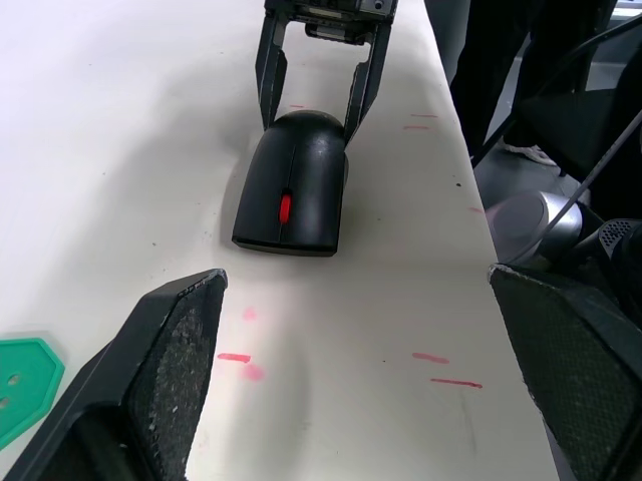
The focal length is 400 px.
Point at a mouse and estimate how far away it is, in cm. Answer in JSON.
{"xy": [288, 214], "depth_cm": 21.7}
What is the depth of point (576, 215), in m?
0.410
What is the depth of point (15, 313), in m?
0.196
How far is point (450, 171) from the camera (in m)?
0.282
